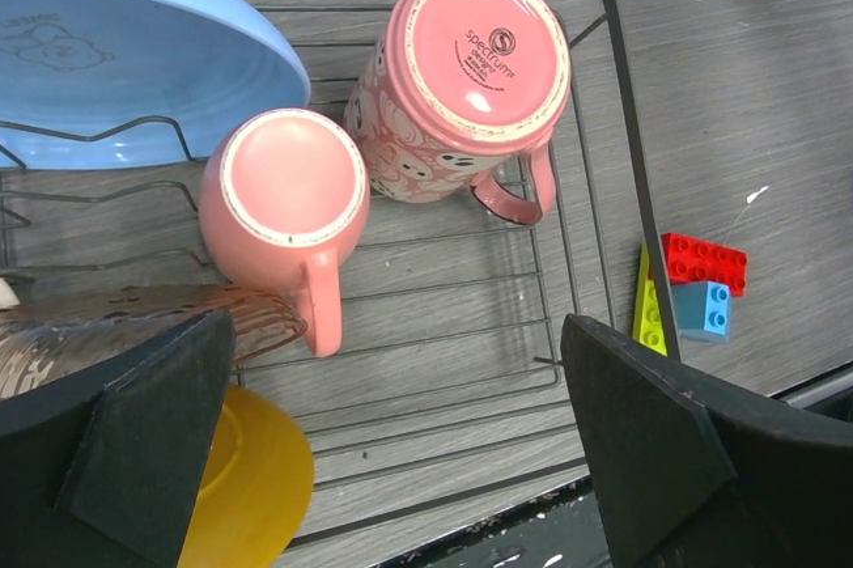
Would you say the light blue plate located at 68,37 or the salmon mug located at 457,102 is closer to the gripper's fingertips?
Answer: The salmon mug
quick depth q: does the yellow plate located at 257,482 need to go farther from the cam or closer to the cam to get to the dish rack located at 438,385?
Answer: Farther
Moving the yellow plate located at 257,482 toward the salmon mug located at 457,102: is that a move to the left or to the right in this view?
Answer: Right
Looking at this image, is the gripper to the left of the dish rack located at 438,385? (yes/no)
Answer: Yes
